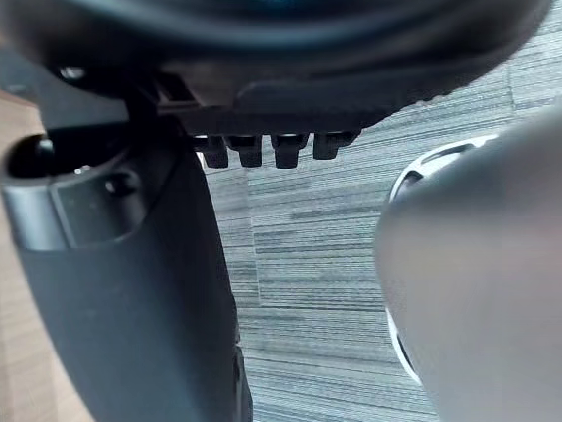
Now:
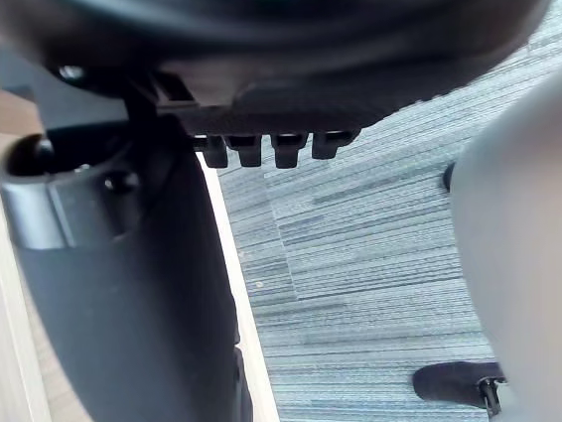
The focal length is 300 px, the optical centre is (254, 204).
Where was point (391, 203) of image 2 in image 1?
[361, 231]
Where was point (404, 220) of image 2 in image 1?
[370, 250]
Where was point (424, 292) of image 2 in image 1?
[377, 320]
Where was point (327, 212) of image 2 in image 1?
[301, 229]
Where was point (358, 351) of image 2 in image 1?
[308, 365]
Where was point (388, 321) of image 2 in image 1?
[341, 341]
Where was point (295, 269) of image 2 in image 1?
[263, 277]
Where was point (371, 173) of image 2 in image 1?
[348, 199]
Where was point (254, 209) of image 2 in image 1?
[233, 212]
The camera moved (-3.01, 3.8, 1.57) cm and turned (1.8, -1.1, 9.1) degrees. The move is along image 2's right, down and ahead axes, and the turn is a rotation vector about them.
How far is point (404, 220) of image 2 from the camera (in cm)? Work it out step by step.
Match in image 1: (370, 250)
Lens distortion: small
Without the rotation = (370, 250) rotated by (-1.8, 1.1, -9.1) degrees = (384, 240)
Disparity in x = 384 − 404 = -20 px
Pixels from centre = 384 − 254 = 130 px
Depth = (focal length × move right − pixels from centre × move ahead) / disparity = (300 × (-3.01) − 130 × 1.57) / (-20) = (-903 − 204.1) / (-20) = -1107.1 / (-20) = 55.4 cm
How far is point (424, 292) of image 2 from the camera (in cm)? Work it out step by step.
Match in image 1: (377, 320)
Lens distortion: small
Without the rotation = (377, 320) rotated by (-1.8, 1.1, -9.1) degrees = (403, 310)
Disparity in x = 403 − 424 = -21 px
Pixels from centre = 403 − 254 = 149 px
Depth = (focal length × move right − pixels from centre × move ahead) / disparity = (300 × (-3.01) − 149 × 1.57) / (-21) = (-903 − 233.93) / (-21) = -1136.93 / (-21) = 54.1 cm
